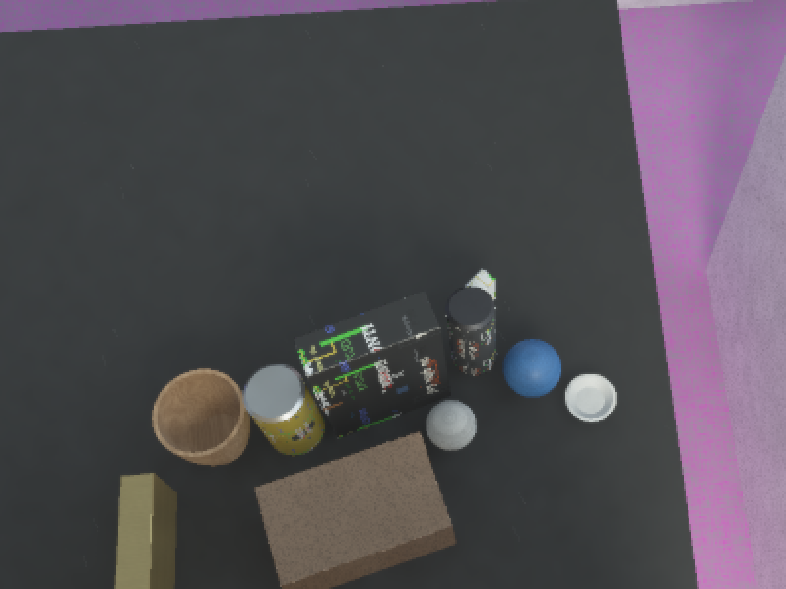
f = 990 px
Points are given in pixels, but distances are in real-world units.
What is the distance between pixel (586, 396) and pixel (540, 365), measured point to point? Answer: approx. 8.3 cm
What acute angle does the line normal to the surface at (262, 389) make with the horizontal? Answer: approx. 90 deg
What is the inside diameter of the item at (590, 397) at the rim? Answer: approx. 5.1 cm
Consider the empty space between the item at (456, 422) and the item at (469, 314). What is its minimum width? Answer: approx. 4.5 cm
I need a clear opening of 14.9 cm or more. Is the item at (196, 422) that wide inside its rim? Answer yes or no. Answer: no
